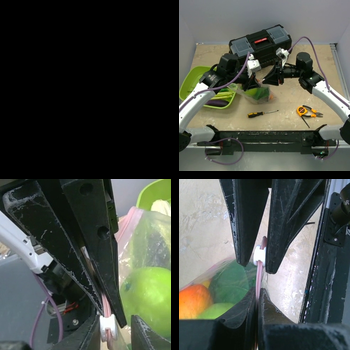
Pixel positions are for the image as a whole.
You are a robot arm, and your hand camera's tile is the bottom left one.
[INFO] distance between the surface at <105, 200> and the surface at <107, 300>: 0.07 meters
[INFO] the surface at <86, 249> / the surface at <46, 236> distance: 0.03 meters
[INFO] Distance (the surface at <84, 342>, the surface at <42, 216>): 0.07 meters
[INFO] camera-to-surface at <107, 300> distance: 0.17 meters
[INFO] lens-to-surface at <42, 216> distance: 0.13 meters
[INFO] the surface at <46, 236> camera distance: 0.14 meters
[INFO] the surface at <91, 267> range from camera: 0.16 meters
